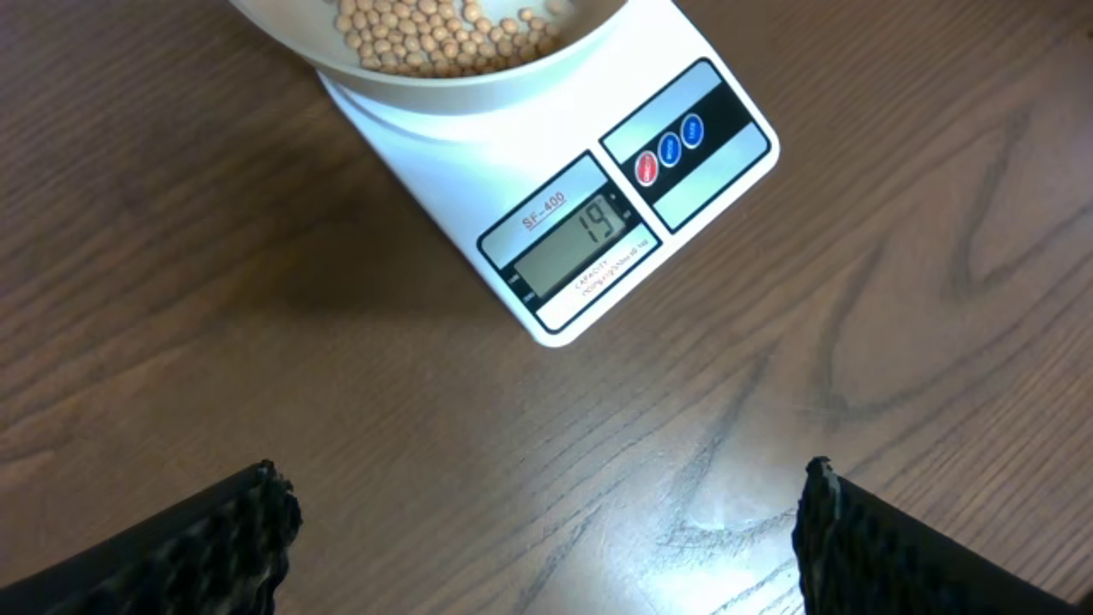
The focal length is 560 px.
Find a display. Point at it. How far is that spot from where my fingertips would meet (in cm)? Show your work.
Where the fingertips would meet: pixel (546, 503), depth ≈ 9.5 cm
Display: pixel (593, 228), depth ≈ 25.3 cm
Forward = object depth − fingertip depth = 25.3 − 9.5 = 15.8 cm
Right of the fingertips ≈ 2.0 cm
Down from the fingertips ≈ -7.0 cm
Straight-line distance = √(forward² + right² + down²) = √(15.8² + 2.0² + (-7.0)²) = 17.4 cm
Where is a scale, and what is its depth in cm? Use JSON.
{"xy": [571, 185], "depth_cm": 25.2}
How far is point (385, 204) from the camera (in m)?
0.265
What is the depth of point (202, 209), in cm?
25.9
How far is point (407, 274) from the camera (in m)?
0.263
